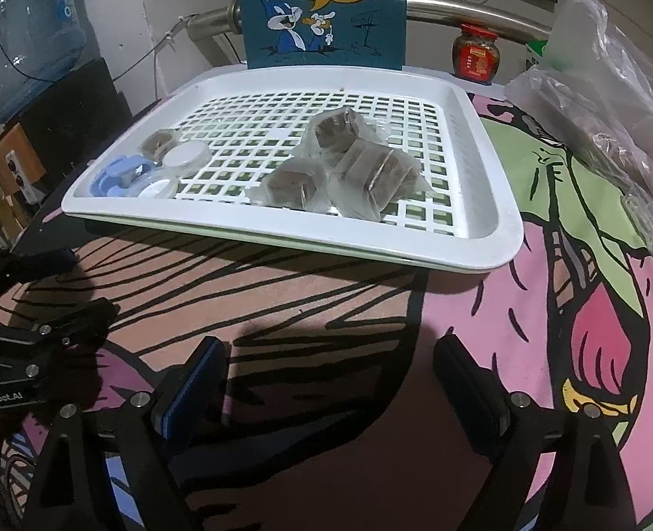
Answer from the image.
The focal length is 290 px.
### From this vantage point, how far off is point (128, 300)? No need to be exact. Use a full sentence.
The distance between the lens and point (128, 300) is 6 inches.

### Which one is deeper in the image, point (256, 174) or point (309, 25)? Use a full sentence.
Of point (309, 25) and point (256, 174), the more remote from the camera is point (309, 25).

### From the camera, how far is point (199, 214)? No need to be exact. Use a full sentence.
From the viewpoint of this photo, point (199, 214) is 5 inches away.

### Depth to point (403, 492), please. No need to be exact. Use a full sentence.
Along the camera's viewing axis, point (403, 492) is 3 inches out.

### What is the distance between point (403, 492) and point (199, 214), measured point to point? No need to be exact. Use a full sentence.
The estimated distance from point (199, 214) to point (403, 492) is 6 inches.

